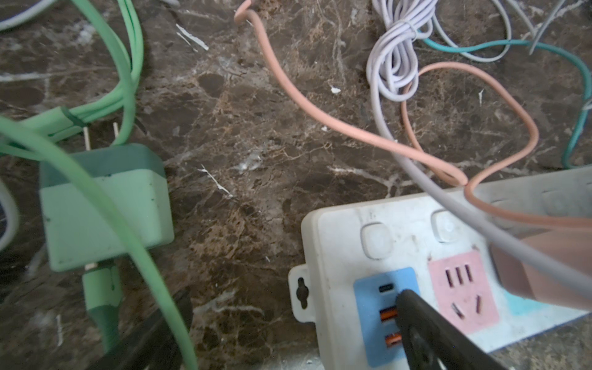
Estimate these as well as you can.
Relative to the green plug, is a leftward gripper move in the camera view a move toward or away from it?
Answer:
toward
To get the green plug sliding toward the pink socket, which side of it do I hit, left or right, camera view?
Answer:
left
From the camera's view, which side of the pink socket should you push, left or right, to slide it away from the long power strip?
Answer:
left
